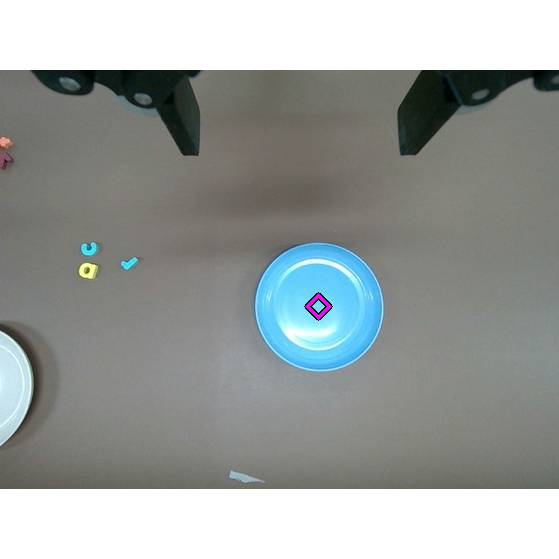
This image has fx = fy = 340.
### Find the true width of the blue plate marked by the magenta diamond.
0.200m

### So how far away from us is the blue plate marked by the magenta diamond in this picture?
0.541m

